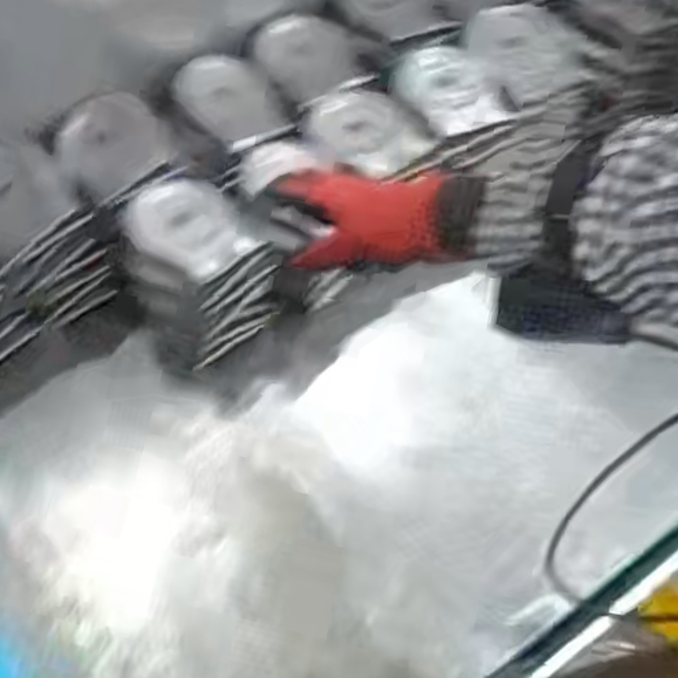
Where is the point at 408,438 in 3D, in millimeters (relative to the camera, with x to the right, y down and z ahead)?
(61, 97, 806)

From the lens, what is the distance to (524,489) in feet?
2.55

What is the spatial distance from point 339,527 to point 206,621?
0.15 meters

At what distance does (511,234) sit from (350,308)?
0.36 meters

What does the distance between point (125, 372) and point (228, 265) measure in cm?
16.1

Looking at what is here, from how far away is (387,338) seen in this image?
2.737 feet

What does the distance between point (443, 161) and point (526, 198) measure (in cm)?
37.7

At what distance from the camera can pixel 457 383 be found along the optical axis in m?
0.82

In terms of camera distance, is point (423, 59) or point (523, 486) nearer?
point (523, 486)

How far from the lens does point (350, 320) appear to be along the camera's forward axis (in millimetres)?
837

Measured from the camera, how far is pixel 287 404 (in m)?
0.81

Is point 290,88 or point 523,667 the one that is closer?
point 523,667

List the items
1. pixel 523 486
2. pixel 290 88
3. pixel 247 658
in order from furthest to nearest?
pixel 290 88, pixel 523 486, pixel 247 658

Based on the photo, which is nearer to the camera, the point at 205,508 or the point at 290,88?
the point at 205,508

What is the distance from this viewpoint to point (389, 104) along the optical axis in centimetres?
85.0

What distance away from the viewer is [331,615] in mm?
714

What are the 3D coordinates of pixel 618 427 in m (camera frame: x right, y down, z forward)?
(0.242, 0.080, 0.781)

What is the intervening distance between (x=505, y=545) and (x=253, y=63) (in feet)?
1.77

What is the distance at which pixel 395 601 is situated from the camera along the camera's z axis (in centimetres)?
72.6

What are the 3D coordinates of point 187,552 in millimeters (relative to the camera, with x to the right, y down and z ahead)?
(-137, 191, 710)

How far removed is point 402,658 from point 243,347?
12.63 inches

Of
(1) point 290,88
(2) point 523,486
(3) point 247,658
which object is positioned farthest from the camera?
(1) point 290,88

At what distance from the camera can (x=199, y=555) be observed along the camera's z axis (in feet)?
2.33
